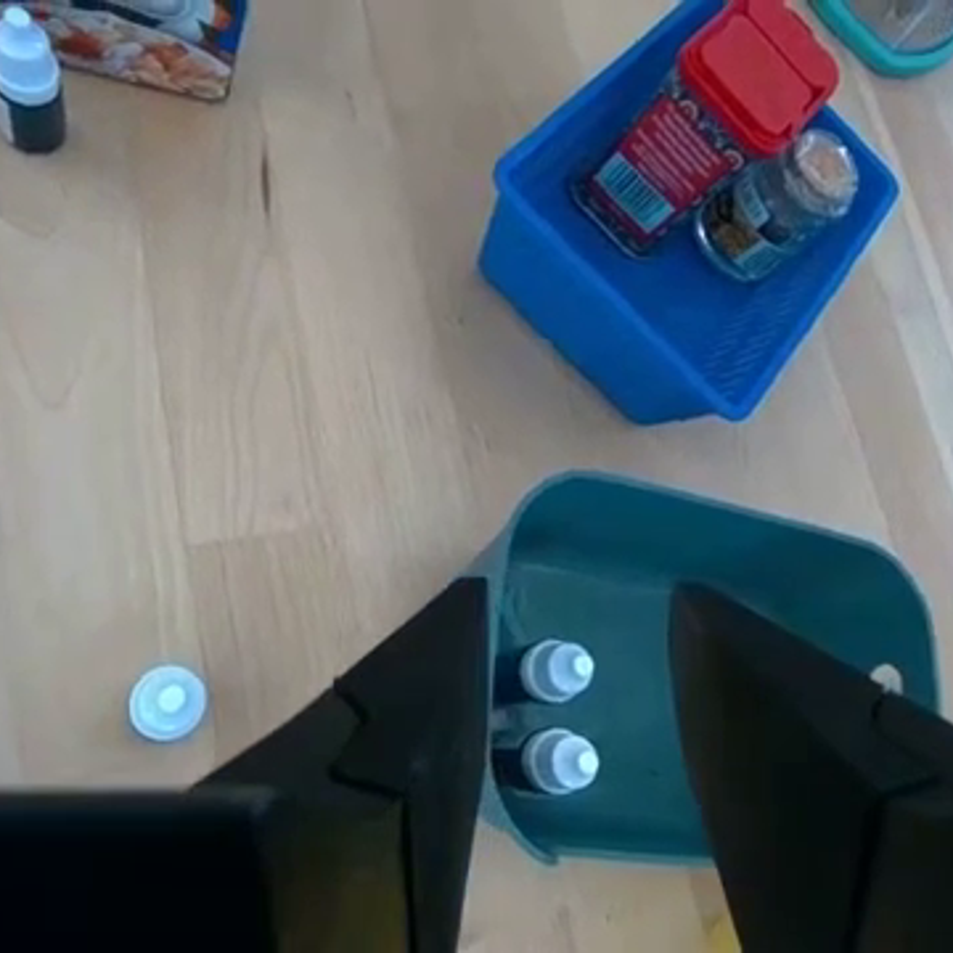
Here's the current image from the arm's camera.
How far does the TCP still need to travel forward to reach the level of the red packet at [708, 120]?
8.5 in
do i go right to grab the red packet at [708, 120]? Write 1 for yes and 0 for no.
1
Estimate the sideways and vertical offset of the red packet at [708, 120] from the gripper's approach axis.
2.2 in right / 2.6 in up
